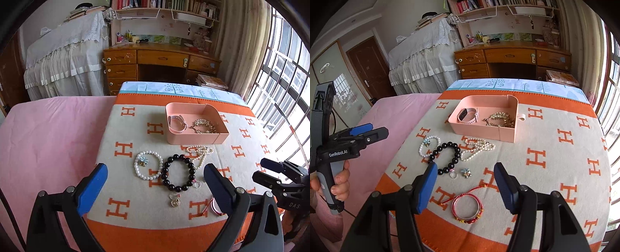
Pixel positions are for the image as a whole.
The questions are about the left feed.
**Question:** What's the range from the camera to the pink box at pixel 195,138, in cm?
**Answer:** Roughly 30.1 cm.

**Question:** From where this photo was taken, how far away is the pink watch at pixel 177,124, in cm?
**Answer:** Roughly 36.3 cm.

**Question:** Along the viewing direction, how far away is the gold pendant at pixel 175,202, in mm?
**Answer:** Roughly 218 mm.

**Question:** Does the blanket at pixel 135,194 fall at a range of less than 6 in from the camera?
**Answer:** No.

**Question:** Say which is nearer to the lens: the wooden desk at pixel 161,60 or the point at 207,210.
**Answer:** The point at 207,210.

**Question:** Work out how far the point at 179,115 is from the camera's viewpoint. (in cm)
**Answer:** Roughly 39.5 cm.

